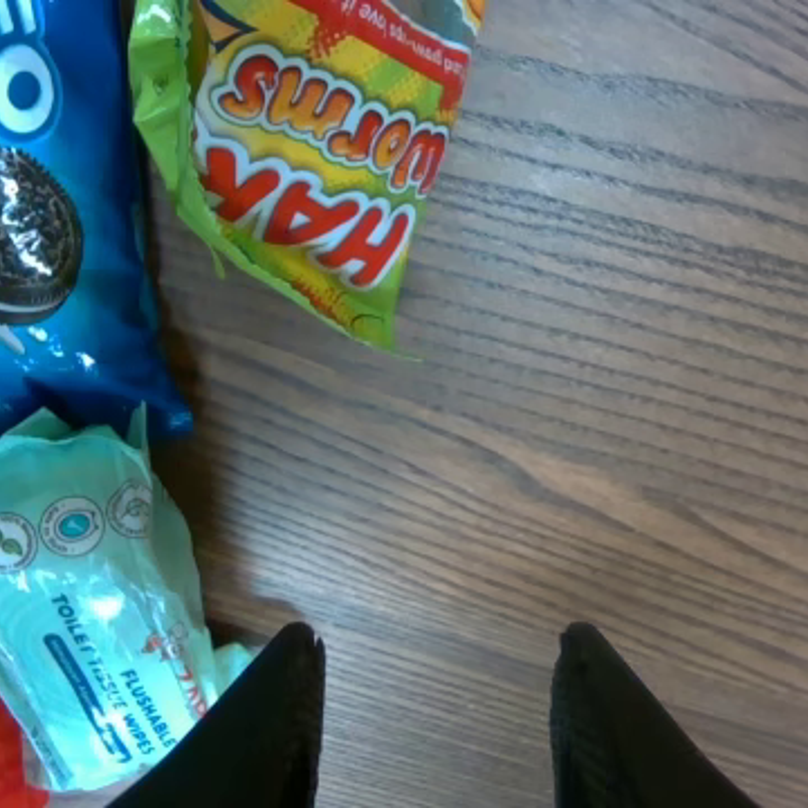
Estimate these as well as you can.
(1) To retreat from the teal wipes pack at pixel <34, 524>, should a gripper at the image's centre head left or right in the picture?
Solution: right
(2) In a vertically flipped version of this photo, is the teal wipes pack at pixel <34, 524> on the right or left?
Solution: left
